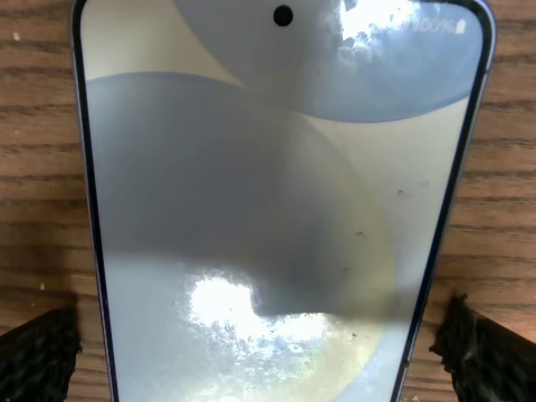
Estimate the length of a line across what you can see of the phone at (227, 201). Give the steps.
Real size ≈ 8.2 cm
Edge pixels: (89, 201), (451, 201)
Size in the image = 451 − 89 = 362 px
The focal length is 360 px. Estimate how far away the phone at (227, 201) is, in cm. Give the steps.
Distance = focal length × real size ÷ size in the image = 360 × 8.2 ÷ 362 = 8.2 cm
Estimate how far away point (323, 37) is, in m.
0.067
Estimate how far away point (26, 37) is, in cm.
7.2
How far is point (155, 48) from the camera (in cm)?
6.9
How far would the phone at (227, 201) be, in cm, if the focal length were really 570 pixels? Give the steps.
Distance = focal length × real size ÷ size in the image = 570 × 8.2 ÷ 362 = 12.9 cm
